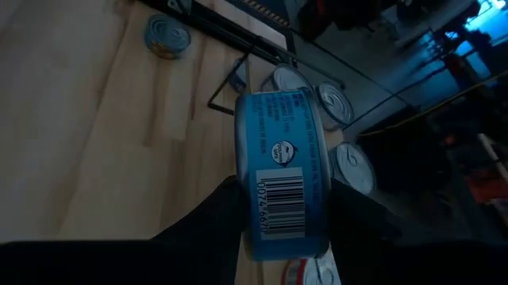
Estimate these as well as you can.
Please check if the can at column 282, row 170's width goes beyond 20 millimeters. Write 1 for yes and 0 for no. 1
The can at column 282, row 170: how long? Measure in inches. It measures roughly 2.7 inches.
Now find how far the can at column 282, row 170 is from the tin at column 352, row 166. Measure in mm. approx 308 millimeters
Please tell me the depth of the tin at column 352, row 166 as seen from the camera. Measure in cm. The camera is 37.3 centimeters from the tin at column 352, row 166.
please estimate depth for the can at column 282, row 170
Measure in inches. The camera is 3.7 inches from the can at column 282, row 170.
